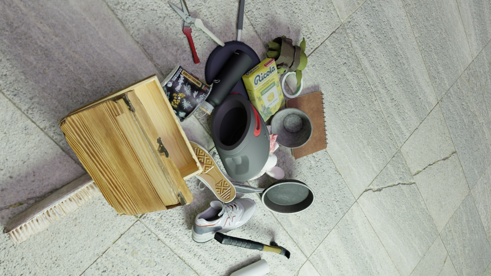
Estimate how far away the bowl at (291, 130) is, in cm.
122.2
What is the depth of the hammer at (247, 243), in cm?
119.1
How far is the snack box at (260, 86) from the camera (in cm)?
114.5
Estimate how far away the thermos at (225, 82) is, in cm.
105.7
